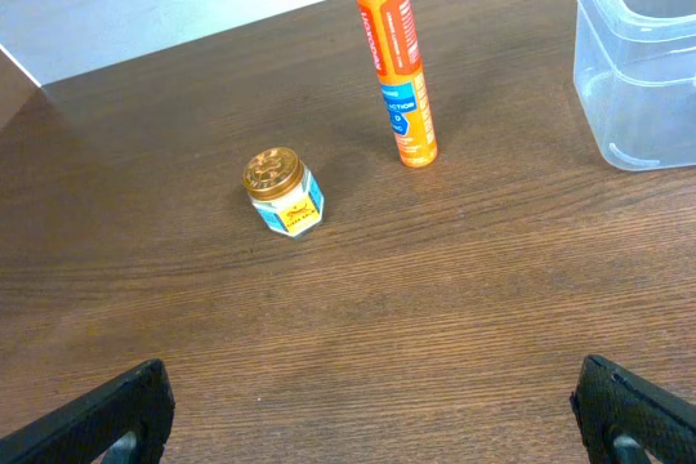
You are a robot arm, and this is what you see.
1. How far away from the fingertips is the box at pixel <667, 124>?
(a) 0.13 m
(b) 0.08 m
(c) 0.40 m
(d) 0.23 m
(d)
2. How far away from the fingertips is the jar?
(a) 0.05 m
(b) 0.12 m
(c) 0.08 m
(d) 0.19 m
(d)
